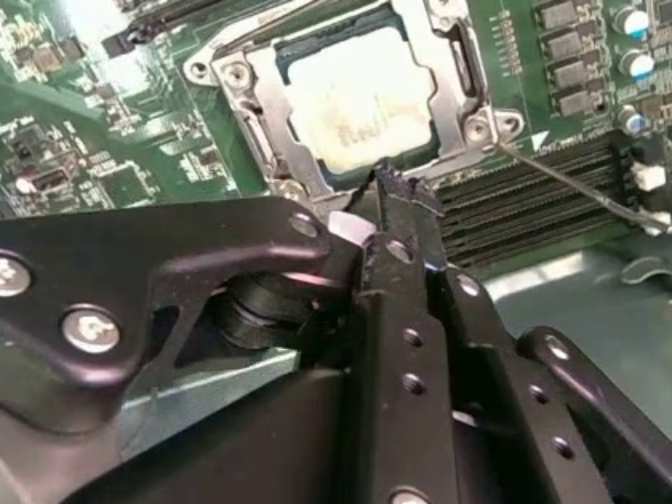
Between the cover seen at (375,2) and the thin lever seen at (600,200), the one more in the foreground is the cover.
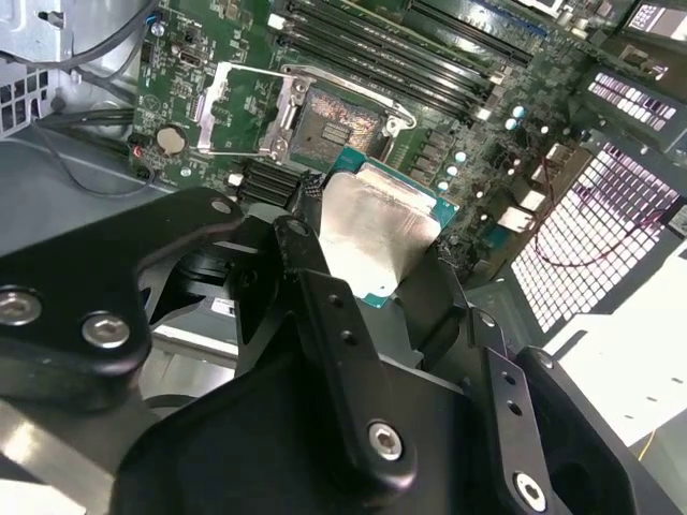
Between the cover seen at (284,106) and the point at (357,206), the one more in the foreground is the point at (357,206).
